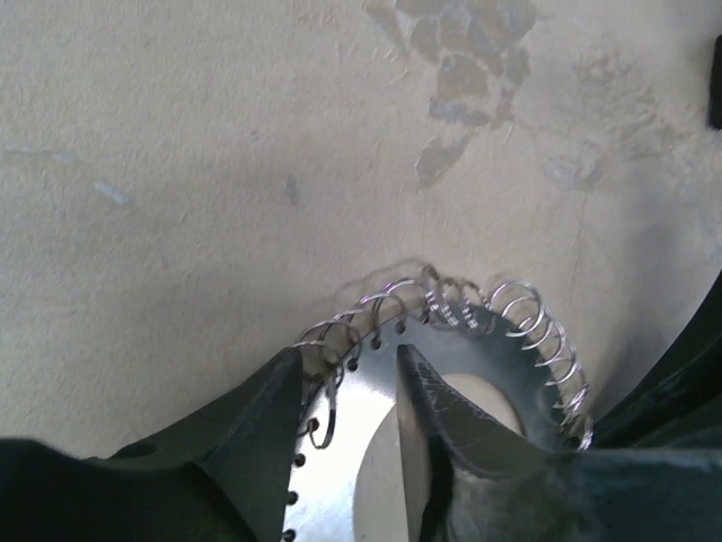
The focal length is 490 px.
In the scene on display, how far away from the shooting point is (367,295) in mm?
172

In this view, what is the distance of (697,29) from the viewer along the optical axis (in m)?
0.306

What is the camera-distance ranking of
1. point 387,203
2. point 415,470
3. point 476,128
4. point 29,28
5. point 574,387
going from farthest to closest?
1. point 574,387
2. point 476,128
3. point 387,203
4. point 29,28
5. point 415,470

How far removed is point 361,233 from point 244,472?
0.103 metres

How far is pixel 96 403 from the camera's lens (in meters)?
0.129

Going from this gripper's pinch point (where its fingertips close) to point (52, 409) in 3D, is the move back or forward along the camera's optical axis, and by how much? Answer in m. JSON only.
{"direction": "back", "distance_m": 0.024}

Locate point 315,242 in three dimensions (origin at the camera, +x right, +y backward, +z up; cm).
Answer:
(-1.5, -16.3, 1.0)

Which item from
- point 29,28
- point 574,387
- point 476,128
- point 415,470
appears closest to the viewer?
point 415,470

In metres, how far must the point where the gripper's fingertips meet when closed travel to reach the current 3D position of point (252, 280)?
0.038

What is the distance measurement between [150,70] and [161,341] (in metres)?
0.078

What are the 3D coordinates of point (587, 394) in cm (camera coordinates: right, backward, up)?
(10.9, -22.9, -6.0)

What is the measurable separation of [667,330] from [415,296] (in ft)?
0.583

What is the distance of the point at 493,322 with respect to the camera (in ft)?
0.657

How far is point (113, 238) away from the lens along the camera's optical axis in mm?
133

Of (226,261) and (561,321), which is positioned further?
(561,321)

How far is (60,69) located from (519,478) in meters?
0.147

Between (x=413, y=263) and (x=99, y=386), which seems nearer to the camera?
(x=99, y=386)

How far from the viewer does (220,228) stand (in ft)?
0.485

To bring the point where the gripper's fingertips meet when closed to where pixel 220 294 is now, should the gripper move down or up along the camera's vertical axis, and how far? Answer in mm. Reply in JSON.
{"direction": "up", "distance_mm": 19}

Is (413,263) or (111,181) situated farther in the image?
(413,263)

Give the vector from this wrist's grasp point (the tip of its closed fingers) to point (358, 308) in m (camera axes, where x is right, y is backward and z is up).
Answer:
(0.002, -0.021, 0.013)

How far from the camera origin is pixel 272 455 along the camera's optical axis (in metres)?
0.108

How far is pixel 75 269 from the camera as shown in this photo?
12.8 centimetres

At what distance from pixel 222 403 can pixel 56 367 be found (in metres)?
0.058

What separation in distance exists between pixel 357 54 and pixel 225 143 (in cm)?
6.2

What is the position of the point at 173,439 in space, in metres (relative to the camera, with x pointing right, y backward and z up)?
(-0.030, -0.077, -0.027)

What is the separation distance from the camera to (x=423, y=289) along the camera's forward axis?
18.4cm
